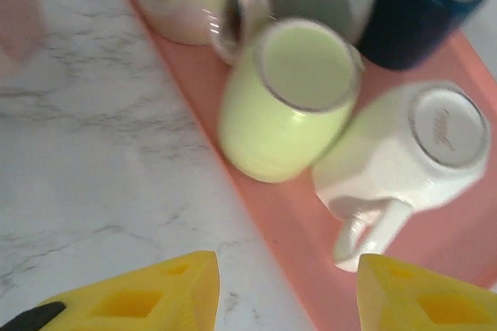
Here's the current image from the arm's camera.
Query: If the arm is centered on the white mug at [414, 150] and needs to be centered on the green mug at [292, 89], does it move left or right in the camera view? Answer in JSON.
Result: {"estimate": "left"}
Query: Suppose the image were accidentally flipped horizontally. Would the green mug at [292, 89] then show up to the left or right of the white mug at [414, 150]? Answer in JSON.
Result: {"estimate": "right"}
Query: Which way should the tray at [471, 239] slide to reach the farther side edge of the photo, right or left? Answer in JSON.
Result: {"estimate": "left"}
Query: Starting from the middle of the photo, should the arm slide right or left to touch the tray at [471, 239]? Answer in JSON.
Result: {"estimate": "right"}
